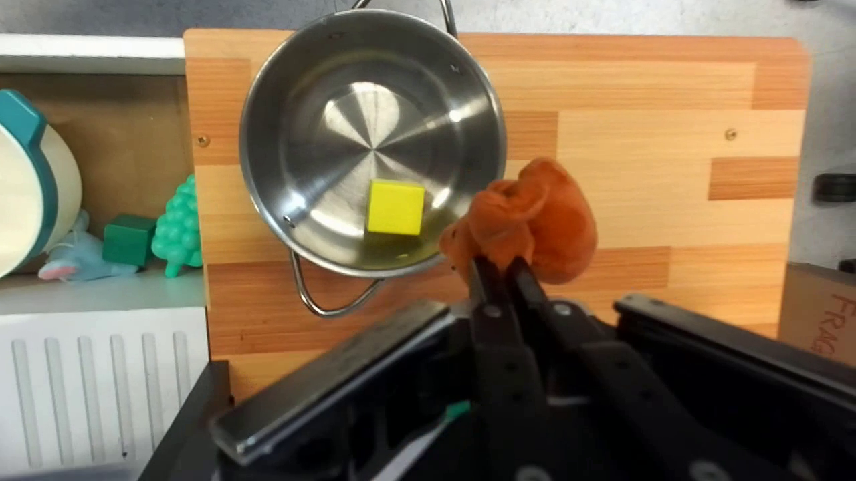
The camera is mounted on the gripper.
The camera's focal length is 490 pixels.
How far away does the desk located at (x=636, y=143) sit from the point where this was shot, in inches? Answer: 12.7 inches
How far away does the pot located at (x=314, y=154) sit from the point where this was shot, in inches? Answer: 11.7 inches
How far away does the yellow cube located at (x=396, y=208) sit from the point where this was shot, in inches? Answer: 11.1 inches
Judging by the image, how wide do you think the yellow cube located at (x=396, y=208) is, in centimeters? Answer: 3.2 centimeters
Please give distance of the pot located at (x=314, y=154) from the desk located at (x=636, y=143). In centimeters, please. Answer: 20.7 centimeters
